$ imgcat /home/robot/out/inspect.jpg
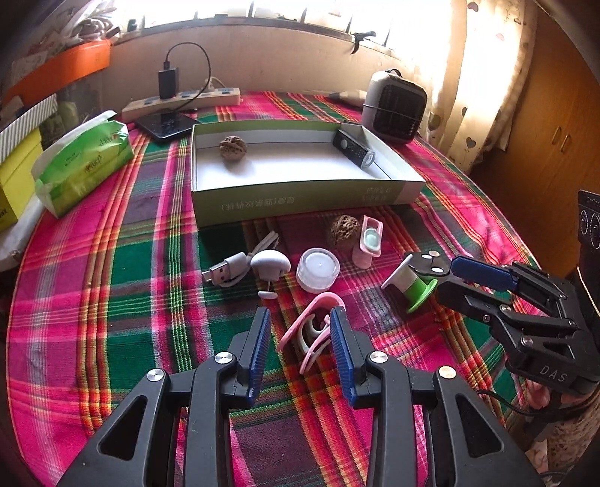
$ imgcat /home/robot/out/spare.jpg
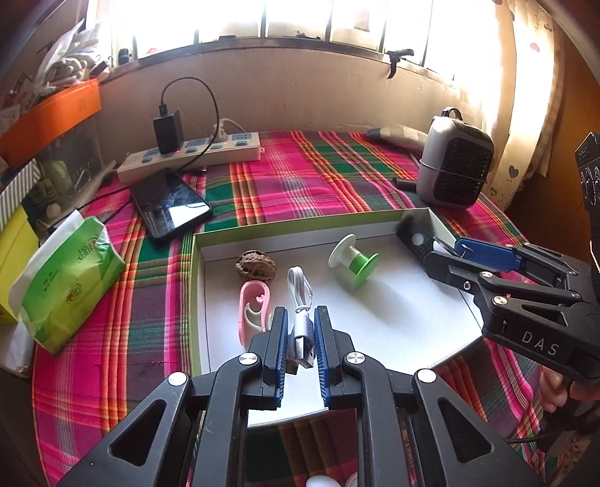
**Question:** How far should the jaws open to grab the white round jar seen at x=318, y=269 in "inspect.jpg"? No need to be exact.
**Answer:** I'd estimate 3 centimetres.

